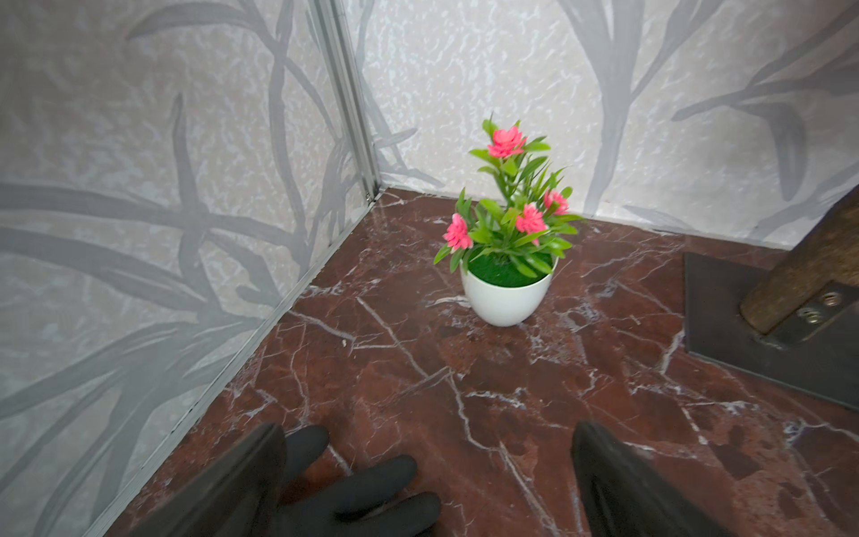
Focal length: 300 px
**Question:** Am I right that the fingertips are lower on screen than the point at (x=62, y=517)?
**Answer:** no

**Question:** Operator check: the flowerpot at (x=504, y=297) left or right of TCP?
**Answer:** right

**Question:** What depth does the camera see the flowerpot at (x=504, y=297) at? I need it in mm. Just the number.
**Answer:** 278

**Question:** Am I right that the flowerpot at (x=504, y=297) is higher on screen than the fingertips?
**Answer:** yes

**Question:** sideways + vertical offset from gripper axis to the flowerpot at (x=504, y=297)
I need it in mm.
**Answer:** 72 right, 61 down

